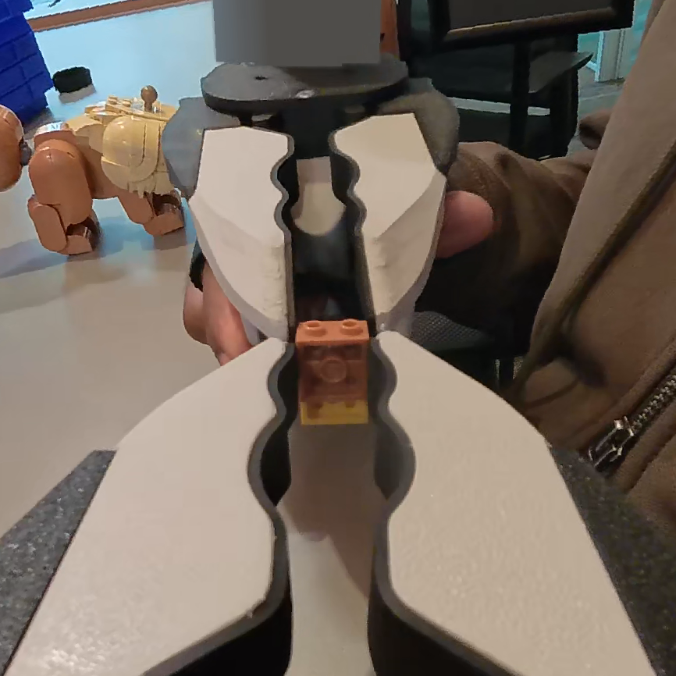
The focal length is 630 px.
Assess if pixel (67, 300) is at a larger distance from the camera than the desk @ (38, 419). Return a boolean.
True
Distance of the tan brick animal @ (111, 168) from camera < 59 cm? Return a boolean.
True
how far away is the desk @ (38, 419) from the tan brick animal @ (111, 168)
I need it in cm. Leave out the unit.
17.0
What's the z-distance of pixel (640, 465) from the camera (cm)? Leave out the unit.
17.4
Find the distance between pixel (406, 669) and the camera. I need it in cm. Leave out the unit.
6.9
